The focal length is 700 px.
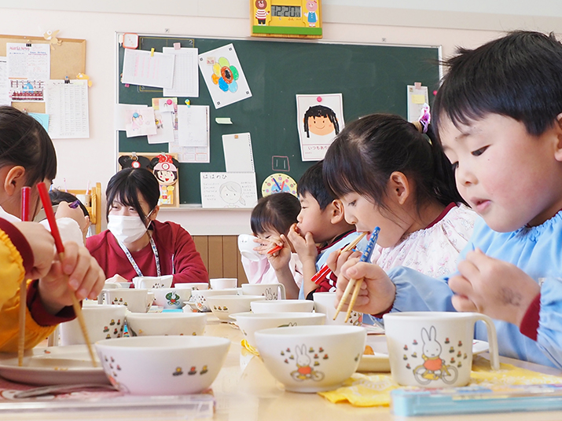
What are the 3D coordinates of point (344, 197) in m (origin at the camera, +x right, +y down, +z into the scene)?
(0.18, -0.04, 2.01)

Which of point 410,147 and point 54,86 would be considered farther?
point 54,86

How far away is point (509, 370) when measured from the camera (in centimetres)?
76

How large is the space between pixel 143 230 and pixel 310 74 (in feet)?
4.59

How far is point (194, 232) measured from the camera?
3.73 metres

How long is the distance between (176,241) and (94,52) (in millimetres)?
1169

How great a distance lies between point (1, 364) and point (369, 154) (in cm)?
131

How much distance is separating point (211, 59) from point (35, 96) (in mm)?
954

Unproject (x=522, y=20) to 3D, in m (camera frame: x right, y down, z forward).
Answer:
(1.41, -1.12, 4.18)

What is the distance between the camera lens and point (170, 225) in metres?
3.35

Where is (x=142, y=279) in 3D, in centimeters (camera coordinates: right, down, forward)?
(-44, 22, 219)

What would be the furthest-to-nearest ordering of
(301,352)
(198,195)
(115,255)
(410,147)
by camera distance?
(198,195)
(115,255)
(410,147)
(301,352)

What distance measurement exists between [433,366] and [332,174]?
1.40 m

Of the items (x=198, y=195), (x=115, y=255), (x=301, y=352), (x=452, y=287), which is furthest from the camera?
(x=198, y=195)

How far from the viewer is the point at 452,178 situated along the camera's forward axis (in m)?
1.89

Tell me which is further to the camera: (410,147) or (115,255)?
(115,255)

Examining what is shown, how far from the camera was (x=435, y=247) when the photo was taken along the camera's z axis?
1.76 metres

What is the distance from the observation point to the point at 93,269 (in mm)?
793

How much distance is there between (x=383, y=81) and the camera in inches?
157

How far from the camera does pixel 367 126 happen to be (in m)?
1.93

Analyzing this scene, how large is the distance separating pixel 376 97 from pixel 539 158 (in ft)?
9.82

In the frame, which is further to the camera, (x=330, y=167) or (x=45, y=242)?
(x=330, y=167)

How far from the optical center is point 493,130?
1.06 meters
